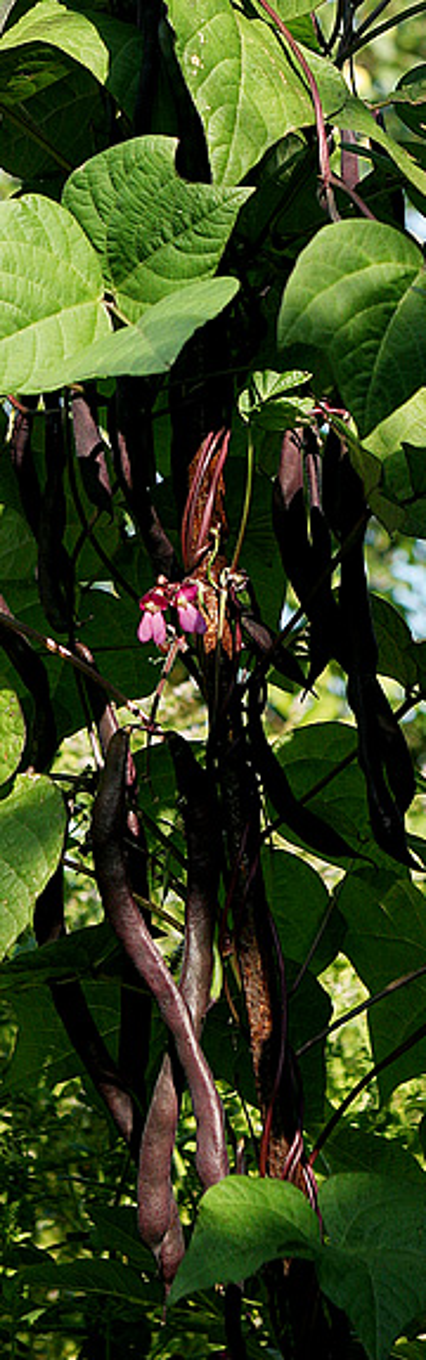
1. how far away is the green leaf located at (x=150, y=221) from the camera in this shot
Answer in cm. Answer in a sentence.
From the viewpoint of this photo, the green leaf located at (x=150, y=221) is 65.9 cm away.
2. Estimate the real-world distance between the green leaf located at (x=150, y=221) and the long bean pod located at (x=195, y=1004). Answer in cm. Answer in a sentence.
The distance from the green leaf located at (x=150, y=221) to the long bean pod located at (x=195, y=1004) is 27.6 cm.
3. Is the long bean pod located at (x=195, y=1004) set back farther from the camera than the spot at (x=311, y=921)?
No.
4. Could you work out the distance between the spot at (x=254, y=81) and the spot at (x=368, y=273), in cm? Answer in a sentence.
Taking depth into account, the spot at (x=254, y=81) and the spot at (x=368, y=273) are 10.3 cm apart.
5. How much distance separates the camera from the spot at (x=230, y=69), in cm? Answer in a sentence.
The distance between the lens and the spot at (x=230, y=69) is 68.7 cm.
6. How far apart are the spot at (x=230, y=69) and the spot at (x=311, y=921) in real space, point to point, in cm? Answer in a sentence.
The spot at (x=230, y=69) and the spot at (x=311, y=921) sit about 37.3 cm from each other.
